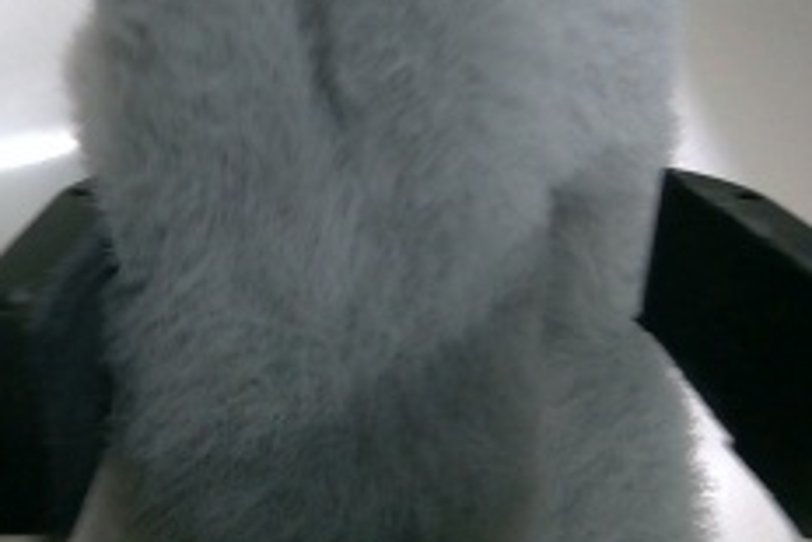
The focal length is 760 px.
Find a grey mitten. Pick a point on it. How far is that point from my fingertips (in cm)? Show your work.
Where the fingertips would meet: pixel (400, 222), depth ≈ 11.4 cm
Grey mitten: pixel (383, 155), depth ≈ 8.2 cm
Forward = object depth − fingertip depth = 8.2 − 11.4 = -3.2 cm
Right of the fingertips ≈ -0.5 cm
Down from the fingertips ≈ -0.9 cm
Total distance = √(forward² + right² + down²) = √((-3.2)² + (-0.5)² + (-0.9)²) = 3.4 cm
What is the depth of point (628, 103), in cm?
9.2
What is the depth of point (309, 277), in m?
0.082
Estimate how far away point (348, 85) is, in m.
0.082
